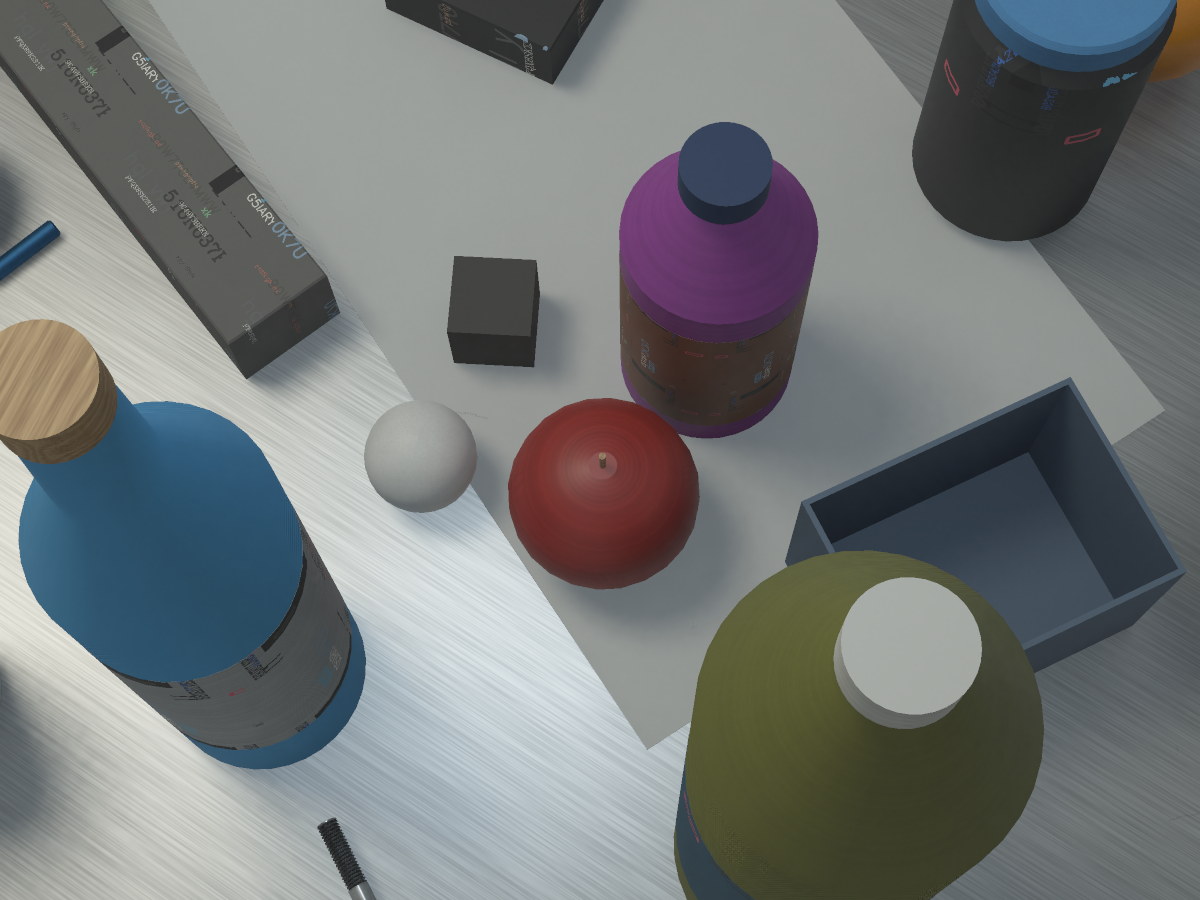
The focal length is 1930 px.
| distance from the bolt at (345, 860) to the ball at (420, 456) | 14.9 cm |
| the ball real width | 4.1 cm |
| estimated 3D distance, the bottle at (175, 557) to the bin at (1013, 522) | 35.2 cm |
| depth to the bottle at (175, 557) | 51.9 cm |
